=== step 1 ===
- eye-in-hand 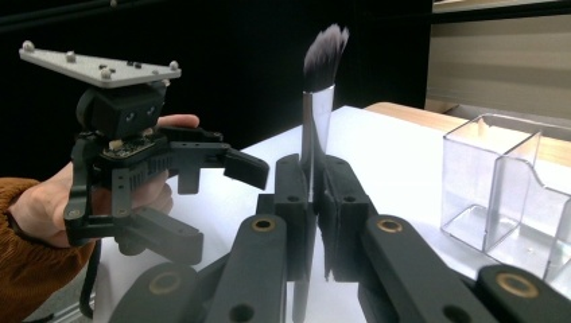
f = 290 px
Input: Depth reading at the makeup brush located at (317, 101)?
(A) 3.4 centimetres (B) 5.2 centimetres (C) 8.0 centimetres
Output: C
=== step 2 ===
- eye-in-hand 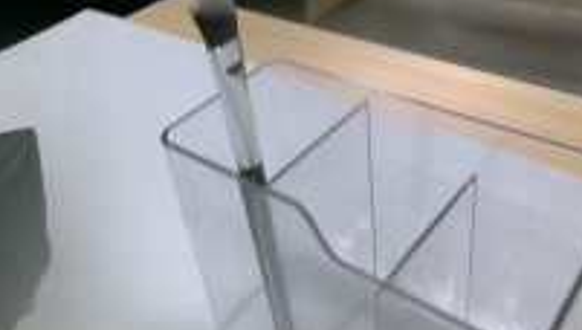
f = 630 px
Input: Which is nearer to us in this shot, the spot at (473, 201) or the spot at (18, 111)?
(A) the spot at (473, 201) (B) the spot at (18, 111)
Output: A
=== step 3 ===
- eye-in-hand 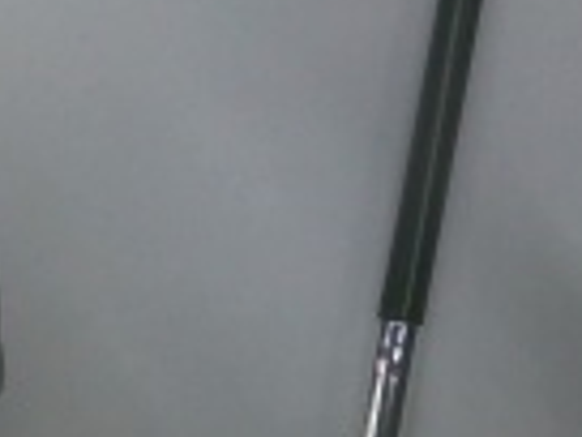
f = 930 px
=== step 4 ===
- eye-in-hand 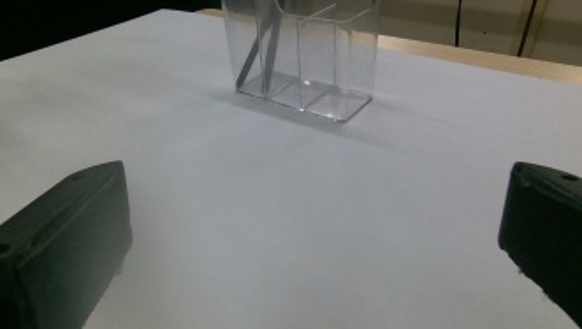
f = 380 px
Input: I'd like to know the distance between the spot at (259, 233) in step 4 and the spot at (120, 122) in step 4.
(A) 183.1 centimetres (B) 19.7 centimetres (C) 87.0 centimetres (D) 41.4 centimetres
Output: B
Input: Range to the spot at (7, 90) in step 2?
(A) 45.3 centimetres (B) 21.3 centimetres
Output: A
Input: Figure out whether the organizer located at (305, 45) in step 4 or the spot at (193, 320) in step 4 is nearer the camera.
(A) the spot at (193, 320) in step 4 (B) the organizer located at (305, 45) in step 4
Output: A
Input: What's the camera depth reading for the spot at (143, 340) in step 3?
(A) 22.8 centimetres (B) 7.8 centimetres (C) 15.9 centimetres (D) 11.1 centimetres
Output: C
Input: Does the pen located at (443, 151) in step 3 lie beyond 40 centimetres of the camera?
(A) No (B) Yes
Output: A
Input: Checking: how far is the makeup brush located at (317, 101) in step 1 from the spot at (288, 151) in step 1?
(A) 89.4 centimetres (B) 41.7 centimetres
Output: B
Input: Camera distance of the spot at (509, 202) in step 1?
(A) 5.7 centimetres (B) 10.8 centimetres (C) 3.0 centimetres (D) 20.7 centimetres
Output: D
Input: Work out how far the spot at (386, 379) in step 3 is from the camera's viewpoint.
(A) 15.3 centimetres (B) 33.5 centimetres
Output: A
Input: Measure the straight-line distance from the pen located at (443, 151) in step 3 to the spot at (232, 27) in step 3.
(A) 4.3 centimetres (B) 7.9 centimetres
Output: A
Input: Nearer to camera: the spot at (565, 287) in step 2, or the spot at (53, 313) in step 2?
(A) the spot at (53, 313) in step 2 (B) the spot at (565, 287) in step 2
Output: B
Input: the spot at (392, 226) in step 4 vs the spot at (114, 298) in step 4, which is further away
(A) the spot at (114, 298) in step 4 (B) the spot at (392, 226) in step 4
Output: B
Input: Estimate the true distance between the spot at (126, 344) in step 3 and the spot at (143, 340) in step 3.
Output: 0.3 centimetres
